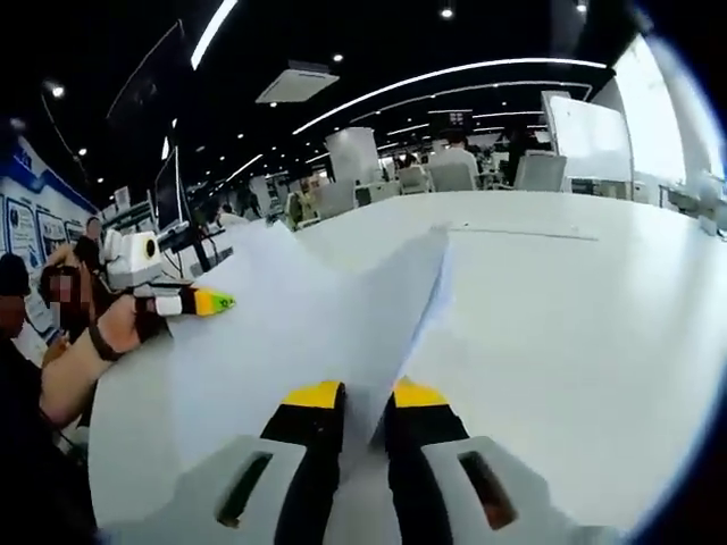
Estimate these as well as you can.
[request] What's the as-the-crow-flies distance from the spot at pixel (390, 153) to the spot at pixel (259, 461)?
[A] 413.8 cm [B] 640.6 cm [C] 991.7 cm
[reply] [B] 640.6 cm
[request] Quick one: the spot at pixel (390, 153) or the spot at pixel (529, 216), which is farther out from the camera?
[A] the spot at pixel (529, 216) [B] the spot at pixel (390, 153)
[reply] [B] the spot at pixel (390, 153)
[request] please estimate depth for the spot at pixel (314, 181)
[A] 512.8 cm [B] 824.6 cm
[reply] [A] 512.8 cm
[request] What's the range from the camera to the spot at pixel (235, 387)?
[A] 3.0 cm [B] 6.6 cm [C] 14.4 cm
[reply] [C] 14.4 cm
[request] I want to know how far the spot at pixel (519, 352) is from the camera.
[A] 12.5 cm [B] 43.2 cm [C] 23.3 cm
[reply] [A] 12.5 cm
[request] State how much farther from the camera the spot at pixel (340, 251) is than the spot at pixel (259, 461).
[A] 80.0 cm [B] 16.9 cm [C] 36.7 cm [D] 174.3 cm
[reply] [C] 36.7 cm
